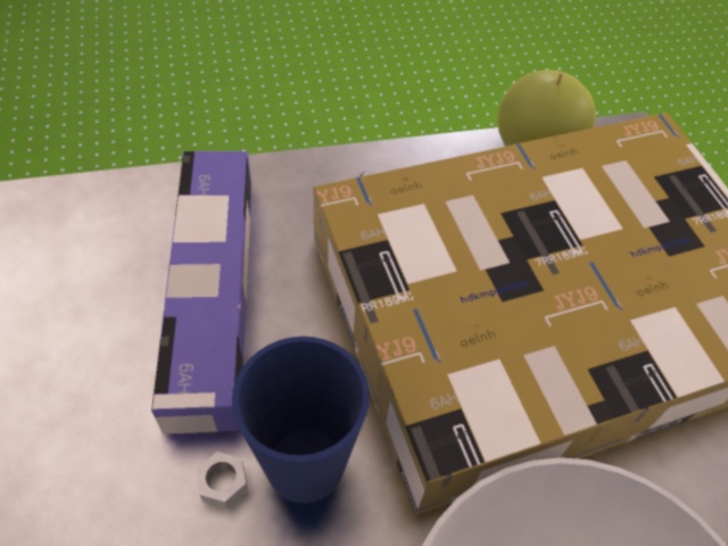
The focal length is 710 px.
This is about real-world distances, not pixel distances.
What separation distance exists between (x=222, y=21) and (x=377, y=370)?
154.6cm

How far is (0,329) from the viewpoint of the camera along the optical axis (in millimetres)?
465

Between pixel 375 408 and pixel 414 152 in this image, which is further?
pixel 414 152

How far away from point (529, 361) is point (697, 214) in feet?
0.575

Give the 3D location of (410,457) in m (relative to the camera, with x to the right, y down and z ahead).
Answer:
(0.025, 0.100, 0.384)

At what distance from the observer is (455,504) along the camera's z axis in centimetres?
35.7

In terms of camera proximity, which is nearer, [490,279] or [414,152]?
[490,279]

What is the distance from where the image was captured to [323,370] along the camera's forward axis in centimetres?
37.8

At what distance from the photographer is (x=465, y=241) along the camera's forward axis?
450mm

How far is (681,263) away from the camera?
448mm

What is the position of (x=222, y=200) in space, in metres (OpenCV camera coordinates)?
(-0.096, -0.049, 0.489)

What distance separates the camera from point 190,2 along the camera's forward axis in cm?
179.2

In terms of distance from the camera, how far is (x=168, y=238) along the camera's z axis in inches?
20.18

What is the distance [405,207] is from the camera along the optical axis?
46.3cm

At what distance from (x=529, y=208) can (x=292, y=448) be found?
0.217 meters

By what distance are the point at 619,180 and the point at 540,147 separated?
0.059 metres

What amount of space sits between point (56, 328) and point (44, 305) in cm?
2.0

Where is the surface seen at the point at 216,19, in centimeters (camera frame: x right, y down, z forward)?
(-36.0, -62.1, 175.9)

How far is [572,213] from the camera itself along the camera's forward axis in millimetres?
468

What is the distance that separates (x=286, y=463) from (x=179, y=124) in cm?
133.4
